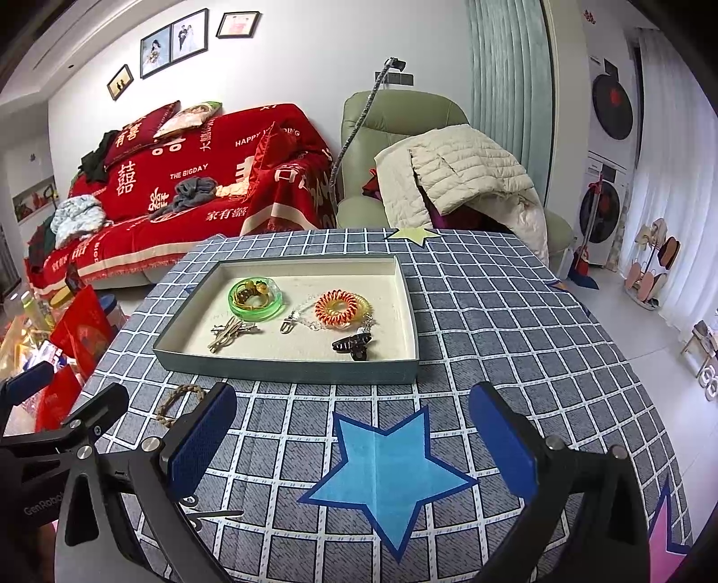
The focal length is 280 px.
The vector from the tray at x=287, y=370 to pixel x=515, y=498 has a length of 23.5 centimeters.
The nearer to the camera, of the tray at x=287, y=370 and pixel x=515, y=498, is pixel x=515, y=498.
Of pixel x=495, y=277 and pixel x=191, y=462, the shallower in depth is pixel x=191, y=462.
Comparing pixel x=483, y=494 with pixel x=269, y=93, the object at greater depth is pixel x=269, y=93.
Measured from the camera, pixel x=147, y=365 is 27.5 centimeters away.
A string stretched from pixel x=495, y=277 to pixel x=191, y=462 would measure 46.4 centimeters.
